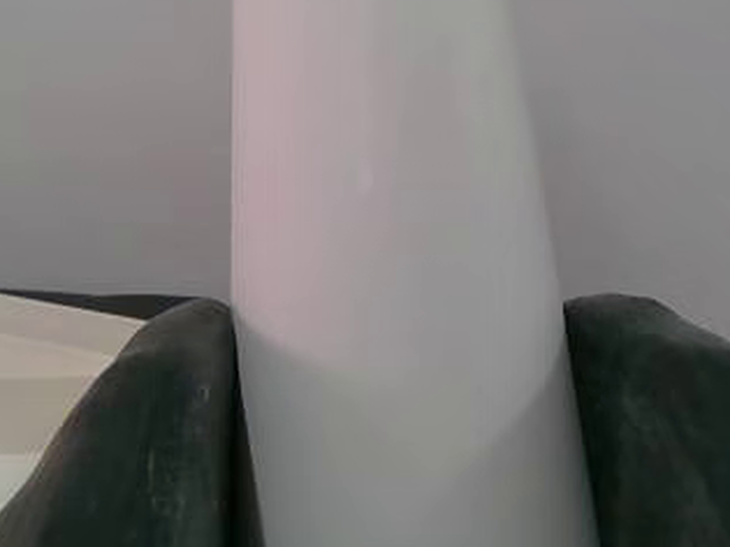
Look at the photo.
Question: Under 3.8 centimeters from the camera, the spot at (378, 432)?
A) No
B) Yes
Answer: A) No

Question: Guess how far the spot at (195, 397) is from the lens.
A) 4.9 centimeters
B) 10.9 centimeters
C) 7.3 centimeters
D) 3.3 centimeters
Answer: C) 7.3 centimeters

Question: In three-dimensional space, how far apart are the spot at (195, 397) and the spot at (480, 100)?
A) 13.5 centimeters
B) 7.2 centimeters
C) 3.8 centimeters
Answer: C) 3.8 centimeters

